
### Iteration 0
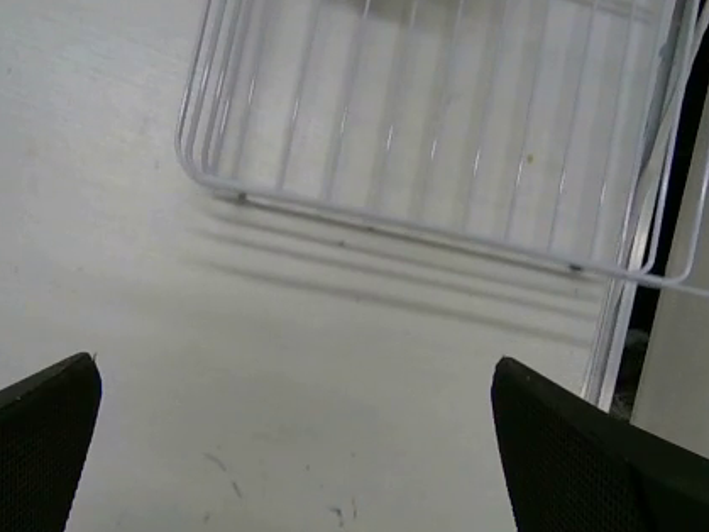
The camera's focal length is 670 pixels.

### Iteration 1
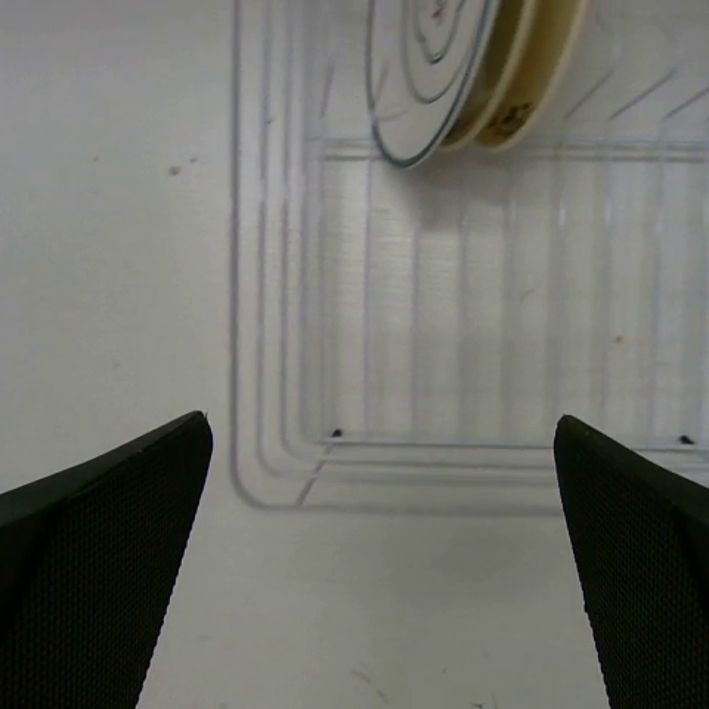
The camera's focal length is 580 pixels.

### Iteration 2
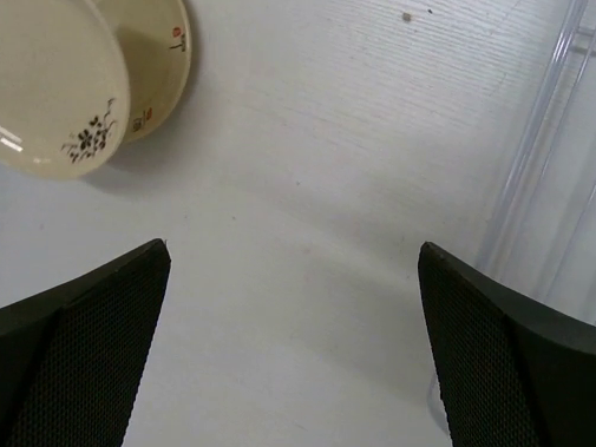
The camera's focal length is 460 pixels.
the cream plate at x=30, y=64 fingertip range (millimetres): 268
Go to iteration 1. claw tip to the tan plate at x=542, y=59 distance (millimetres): 211
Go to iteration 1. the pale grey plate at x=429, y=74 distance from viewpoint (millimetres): 307
